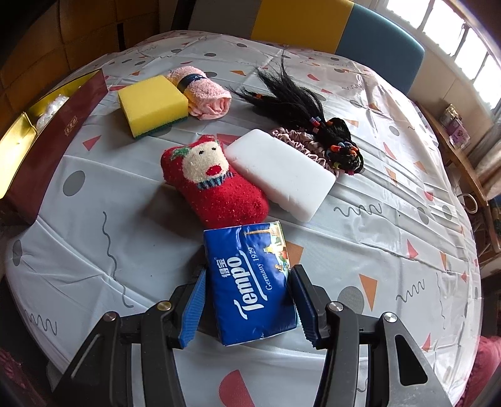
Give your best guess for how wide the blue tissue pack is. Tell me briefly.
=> Approximately 0.046 m.
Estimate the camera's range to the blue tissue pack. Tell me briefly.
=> 0.107 m.
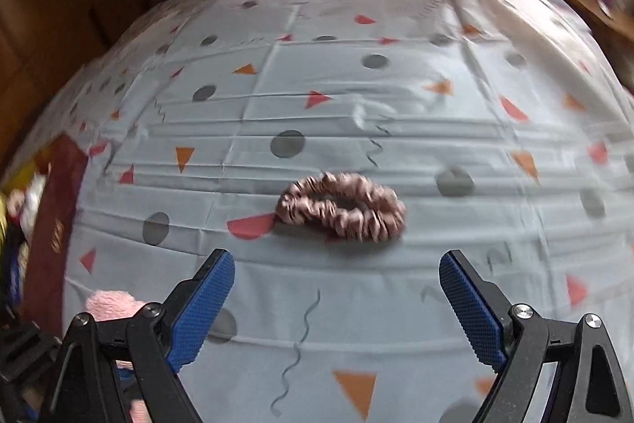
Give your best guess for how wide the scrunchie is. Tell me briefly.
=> Approximately 0.044 m.
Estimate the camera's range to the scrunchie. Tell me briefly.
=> 0.178 m.
